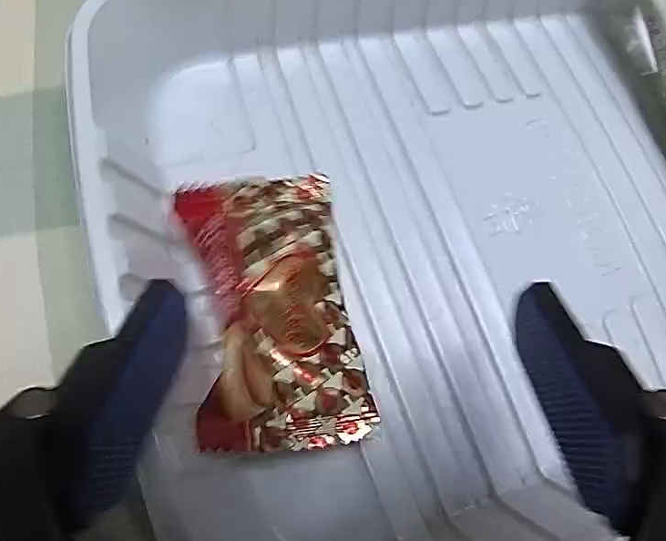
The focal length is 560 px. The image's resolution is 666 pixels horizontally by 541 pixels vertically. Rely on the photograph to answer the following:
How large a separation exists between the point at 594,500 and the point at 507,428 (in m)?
0.091

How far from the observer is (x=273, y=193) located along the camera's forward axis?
0.160m

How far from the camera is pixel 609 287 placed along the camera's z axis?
7.48 inches

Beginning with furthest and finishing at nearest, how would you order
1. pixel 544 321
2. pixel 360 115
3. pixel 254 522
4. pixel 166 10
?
pixel 360 115, pixel 166 10, pixel 254 522, pixel 544 321

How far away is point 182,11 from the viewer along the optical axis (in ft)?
0.575

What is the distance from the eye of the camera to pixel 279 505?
15.1 centimetres

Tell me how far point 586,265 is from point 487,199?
4.5 cm

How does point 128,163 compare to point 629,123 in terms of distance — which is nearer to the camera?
point 128,163

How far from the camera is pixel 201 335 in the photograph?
15.8cm

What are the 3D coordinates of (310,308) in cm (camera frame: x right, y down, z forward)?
(-0.6, 1.0, 14.9)

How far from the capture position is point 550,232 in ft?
0.636

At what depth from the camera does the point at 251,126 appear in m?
0.189

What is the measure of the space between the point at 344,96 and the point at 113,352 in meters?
0.138

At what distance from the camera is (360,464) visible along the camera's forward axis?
0.521 ft

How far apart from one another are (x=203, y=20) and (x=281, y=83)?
0.037 m

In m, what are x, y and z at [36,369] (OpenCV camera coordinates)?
(-0.088, 0.034, 0.152)

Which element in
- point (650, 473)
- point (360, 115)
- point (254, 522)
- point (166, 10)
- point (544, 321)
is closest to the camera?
point (650, 473)

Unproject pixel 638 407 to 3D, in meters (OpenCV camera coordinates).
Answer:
(0.047, 0.024, 0.078)

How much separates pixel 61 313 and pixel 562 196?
0.179m

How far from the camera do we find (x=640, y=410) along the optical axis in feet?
0.253

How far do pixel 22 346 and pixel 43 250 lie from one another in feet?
0.104

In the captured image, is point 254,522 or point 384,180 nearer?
point 254,522
